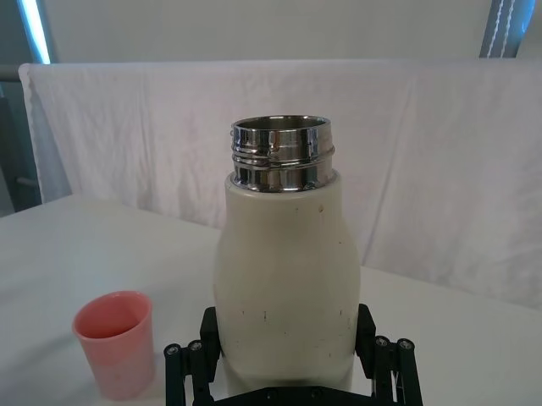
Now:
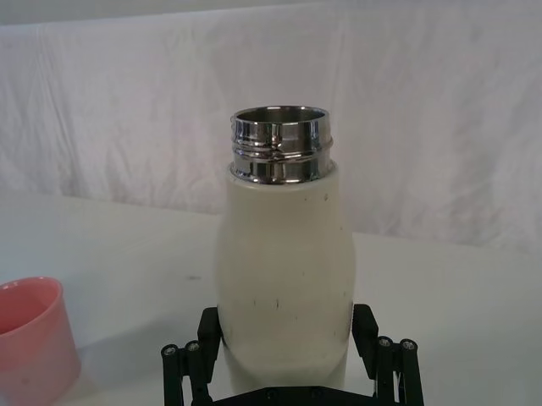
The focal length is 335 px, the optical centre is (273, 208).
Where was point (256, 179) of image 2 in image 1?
moved
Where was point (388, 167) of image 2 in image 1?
[444, 217]
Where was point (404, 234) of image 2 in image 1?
[455, 284]
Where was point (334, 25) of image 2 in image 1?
[401, 82]
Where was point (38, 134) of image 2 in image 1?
[126, 153]
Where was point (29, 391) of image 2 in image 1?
[118, 385]
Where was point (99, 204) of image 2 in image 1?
[170, 220]
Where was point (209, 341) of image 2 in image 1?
on the gripper
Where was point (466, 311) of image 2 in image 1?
[514, 377]
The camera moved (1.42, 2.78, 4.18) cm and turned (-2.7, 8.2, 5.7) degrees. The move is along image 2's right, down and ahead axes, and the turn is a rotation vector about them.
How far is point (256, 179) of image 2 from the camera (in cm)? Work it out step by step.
In image 1: it moved, so can't triangulate
Estimated depth ≈ 12.5 cm
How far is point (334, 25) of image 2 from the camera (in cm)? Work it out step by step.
In image 1: (401, 82)
Lens distortion: small
Without the rotation = (401, 82) rotated by (2.7, -8.2, -5.7) degrees = (337, 60)
Shift in y = 60 − 25 = 35 px
Pixels from centre = 60 − 208 = -148 px
Depth = (focal length × move down − pixels from centre × move ahead) / shift = (335 × 2.78 − (-148) × 4.18) / 35 = (931.3 − (-618.64)) / 35 = 1549.94 / 35 = 44.3 cm
